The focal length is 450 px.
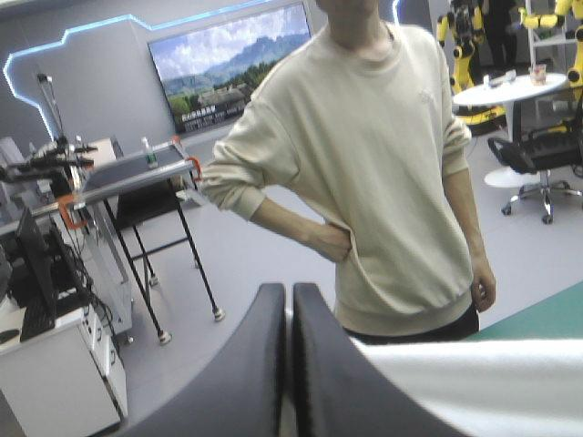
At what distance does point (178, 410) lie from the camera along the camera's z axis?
0.06 metres

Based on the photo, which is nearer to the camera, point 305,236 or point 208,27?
point 305,236

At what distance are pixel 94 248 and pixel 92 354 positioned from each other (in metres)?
1.07

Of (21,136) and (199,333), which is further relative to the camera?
(21,136)

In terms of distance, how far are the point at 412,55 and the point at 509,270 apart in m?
1.87

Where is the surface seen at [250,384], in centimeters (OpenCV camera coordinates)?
(-0.6, 3.0, 7.2)

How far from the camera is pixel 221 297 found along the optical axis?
3.30 meters

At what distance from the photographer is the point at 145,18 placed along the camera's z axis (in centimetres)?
441.6

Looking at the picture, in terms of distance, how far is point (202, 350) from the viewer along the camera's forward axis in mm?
2788

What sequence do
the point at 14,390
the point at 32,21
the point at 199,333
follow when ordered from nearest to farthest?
1. the point at 14,390
2. the point at 199,333
3. the point at 32,21

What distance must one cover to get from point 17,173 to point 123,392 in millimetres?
1422

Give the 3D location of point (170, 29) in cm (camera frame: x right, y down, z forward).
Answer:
(-115.5, -164.7, 447.5)

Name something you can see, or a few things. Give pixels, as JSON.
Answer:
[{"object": "white cloth", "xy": [474, 381]}]

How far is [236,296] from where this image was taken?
10.667 feet

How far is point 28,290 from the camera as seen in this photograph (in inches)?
88.43

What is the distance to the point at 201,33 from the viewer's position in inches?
177.95

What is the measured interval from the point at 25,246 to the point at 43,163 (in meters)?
0.94

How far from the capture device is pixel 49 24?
14.040 feet
